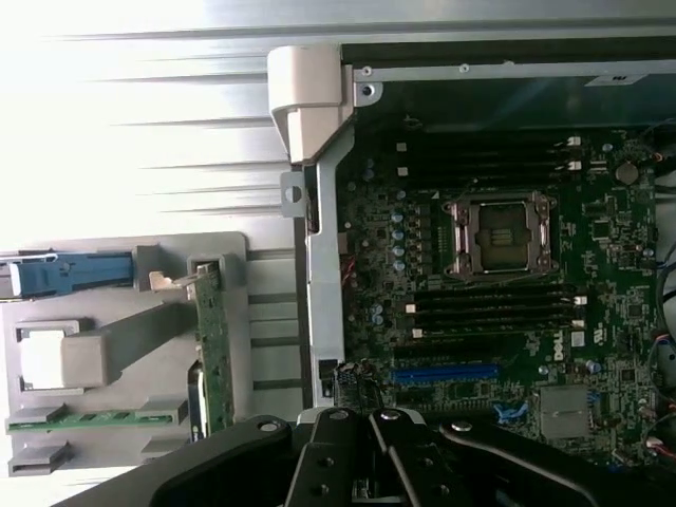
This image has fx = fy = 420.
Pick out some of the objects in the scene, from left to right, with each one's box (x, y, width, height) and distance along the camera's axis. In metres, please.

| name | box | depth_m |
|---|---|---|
| blue plastic component | [0, 252, 134, 48] | 0.223 |
| green circuit board | [7, 410, 165, 23] | 0.352 |
| green circuit board | [191, 264, 43, 170] | 0.316 |
| green circuit board | [338, 130, 318, 336] | 0.363 |
| blue plastic component | [392, 364, 108, 20] | 0.363 |
| blue plastic component | [493, 401, 35, 24] | 0.356 |

